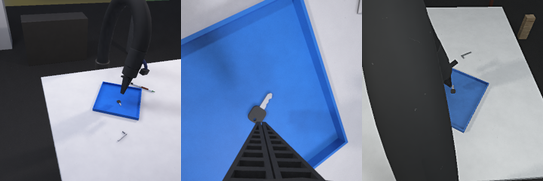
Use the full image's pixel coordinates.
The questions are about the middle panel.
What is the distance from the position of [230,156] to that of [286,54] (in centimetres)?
13.0

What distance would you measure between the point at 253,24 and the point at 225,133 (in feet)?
0.381

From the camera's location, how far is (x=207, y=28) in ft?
0.413

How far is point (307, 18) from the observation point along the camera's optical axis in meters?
0.169

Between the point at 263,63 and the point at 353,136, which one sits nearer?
the point at 263,63

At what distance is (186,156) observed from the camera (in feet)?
0.484

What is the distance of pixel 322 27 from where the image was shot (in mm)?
198

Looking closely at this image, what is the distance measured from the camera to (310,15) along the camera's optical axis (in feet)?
0.616

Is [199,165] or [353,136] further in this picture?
[353,136]

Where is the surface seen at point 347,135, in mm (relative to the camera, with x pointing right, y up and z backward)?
(113, -68, -255)

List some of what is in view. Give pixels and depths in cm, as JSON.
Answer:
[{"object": "tray", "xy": [214, 96], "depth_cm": 15.0}]

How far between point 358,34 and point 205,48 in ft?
0.656

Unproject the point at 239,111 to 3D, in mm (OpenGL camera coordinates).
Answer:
(-35, -23, -165)

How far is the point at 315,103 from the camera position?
0.692 ft

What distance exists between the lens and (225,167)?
0.556ft

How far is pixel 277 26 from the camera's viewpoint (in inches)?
6.61

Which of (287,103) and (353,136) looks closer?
(287,103)

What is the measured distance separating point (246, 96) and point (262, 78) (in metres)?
0.025
